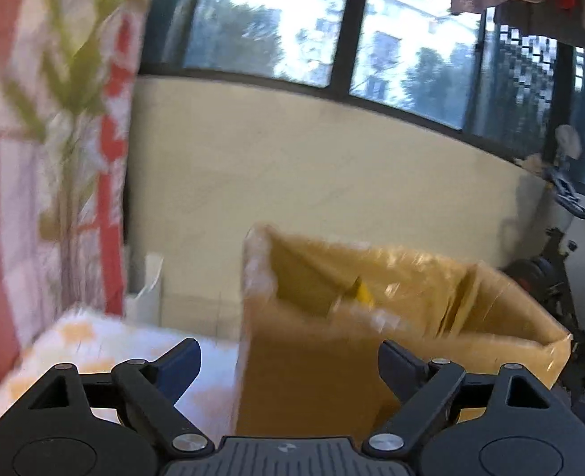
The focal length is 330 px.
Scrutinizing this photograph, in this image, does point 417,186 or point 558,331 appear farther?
point 417,186

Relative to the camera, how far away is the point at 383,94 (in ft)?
4.83

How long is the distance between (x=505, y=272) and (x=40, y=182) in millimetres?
1980

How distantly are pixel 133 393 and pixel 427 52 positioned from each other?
72.03 inches

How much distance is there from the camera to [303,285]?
0.38m

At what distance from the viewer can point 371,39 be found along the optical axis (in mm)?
1377

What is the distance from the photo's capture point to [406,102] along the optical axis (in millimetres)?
1498

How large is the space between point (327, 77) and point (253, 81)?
344 millimetres

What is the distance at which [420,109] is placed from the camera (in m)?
1.51

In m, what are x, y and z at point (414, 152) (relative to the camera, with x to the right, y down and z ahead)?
(0.566, -0.401, 1.446)

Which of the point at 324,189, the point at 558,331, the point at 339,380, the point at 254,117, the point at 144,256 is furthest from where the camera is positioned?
the point at 324,189

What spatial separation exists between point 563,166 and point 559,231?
2.014 feet

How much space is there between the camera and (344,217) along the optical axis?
1.50m

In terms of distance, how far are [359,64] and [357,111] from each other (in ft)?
0.93

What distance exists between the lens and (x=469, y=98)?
1.52m

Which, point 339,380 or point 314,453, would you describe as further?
point 339,380

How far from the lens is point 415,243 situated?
1.59m

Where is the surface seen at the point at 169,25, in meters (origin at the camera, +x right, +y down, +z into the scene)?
(-0.561, -0.999, 1.246)

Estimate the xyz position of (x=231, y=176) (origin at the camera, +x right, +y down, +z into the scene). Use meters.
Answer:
(-0.253, -0.258, 1.365)

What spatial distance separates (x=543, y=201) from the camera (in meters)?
1.56

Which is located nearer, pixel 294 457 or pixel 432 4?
pixel 294 457

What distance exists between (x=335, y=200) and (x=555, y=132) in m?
1.59

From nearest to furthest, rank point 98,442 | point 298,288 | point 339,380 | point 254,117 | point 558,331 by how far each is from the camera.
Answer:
point 98,442
point 339,380
point 558,331
point 298,288
point 254,117
